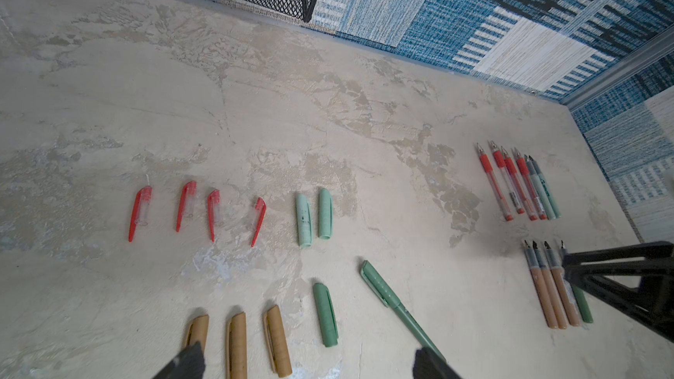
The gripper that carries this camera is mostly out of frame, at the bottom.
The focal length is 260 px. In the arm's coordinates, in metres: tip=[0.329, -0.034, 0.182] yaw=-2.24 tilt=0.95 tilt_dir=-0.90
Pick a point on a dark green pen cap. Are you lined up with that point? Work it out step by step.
Dark green pen cap: at (326, 317)
Where the gripper would land if lowered straight down: (248, 356)
Offset right in the picture ≈ 0.074 m
Offset up in the picture ≈ 0.032 m
Picture right, in the arm's axes = (cos(yaw), sin(yaw)) = (cos(-2.24), sin(-2.24)) = (-0.620, -0.784)
Picture up, in the arm's axes = (-sin(yaw), cos(yaw)) = (0.784, -0.620)
Move = offset right · picture right + offset up · picture up = 0.074 · (-0.620, -0.784) + 0.032 · (0.784, -0.620) = (-0.021, -0.078) m
Goal = tip + move = (0.329, -0.034) + (-0.021, -0.078) = (0.308, -0.112) m
Length of the move = √((-0.021)² + (-0.078)²) = 0.081 m
Lined up (within 0.02 m)? 0.081 ≥ 0.02, so no
